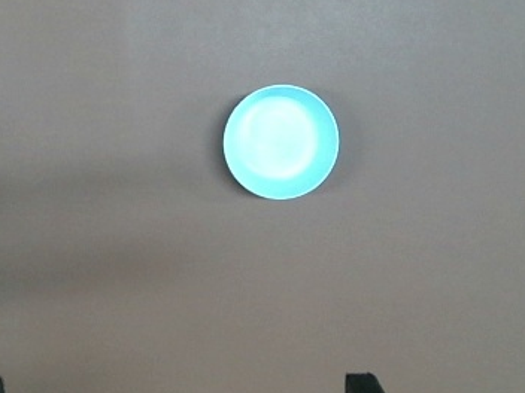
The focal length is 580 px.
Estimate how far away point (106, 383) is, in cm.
69.2
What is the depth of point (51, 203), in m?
0.654
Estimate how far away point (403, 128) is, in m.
0.641
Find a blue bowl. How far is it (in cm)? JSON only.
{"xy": [281, 134], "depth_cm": 62.4}
